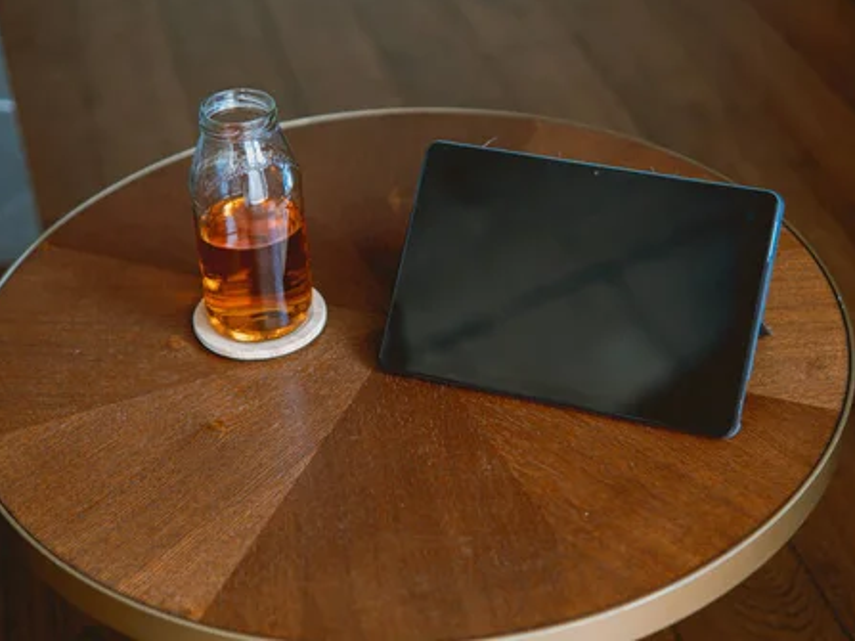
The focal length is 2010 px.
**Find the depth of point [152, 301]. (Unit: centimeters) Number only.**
143.5

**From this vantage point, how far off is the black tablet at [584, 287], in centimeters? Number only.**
133.9

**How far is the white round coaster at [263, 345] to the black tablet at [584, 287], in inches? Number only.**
8.8

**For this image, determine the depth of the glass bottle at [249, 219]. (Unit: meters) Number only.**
1.382

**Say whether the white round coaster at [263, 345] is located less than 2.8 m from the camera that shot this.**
Yep

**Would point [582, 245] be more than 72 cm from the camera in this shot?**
Yep

